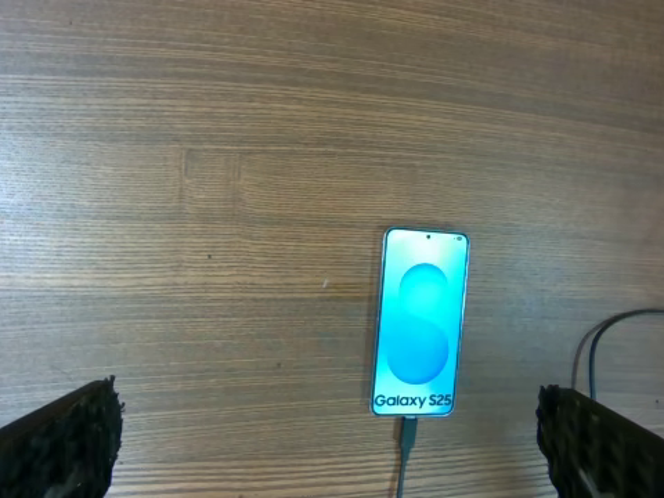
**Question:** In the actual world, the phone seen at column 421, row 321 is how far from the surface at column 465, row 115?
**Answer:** Somewhere around 16.7 cm.

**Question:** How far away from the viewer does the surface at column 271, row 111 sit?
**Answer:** It's roughly 32.3 cm from the lens.

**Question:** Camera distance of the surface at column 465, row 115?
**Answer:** Approximately 35.6 cm.

